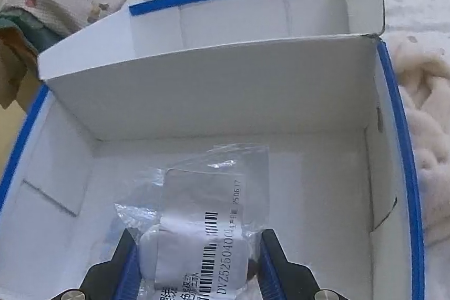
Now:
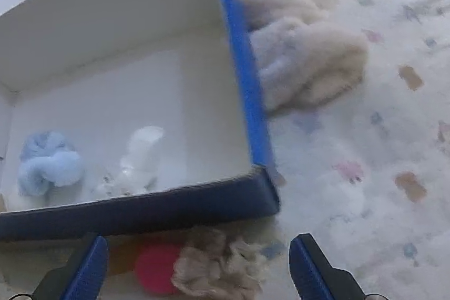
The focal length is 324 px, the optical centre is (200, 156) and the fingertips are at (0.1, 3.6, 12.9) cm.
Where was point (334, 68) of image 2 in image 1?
out of view
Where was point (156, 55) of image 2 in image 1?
[277, 155]
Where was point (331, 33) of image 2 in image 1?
out of view
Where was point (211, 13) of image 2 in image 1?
[344, 121]
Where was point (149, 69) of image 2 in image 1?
[268, 168]
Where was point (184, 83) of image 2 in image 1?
[307, 196]
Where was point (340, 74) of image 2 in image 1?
out of view
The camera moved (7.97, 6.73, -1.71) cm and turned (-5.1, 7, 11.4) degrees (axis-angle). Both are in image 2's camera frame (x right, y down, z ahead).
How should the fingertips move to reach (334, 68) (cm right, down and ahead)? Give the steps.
In image 1: out of view, so can't triangulate
Depth by eye ≈ 26.0 cm
Right of the camera ≈ 11.8 cm
Down from the camera ≈ -7.8 cm
Offset = (right, down, depth) - fingertips = (11.8, -7.8, 26.0) - (0.1, 3.6, 12.9) = (11.7, -11.4, 13.1) cm
Between the fingers? no
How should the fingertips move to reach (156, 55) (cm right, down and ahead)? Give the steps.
In image 1: (277, 155)
Lens distortion: small
Without the rotation = (277, 155) rotated by (5.1, -7, -11.4) degrees = (232, 115)
Parallax in x = 232 - 156 = 76 px
Pixels from centre = 232 - 200 = 32 px
Depth = (focal length * move right - pixels from centre * move ahead) / parallax = (324 * 7.97 - 32 * (-1.71)) / 76 = (2582.28 - (-54.72)) / 76 = 2637 / 76 = 34.7 cm
Right of the camera ≈ -4.8 cm
Down from the camera ≈ -11.2 cm
Offset = (right, down, depth) - fingertips = (-4.8, -11.2, 34.7) - (0.1, 3.6, 12.9) = (-4.9, -14.8, 21.8) cm
Between the fingers? no
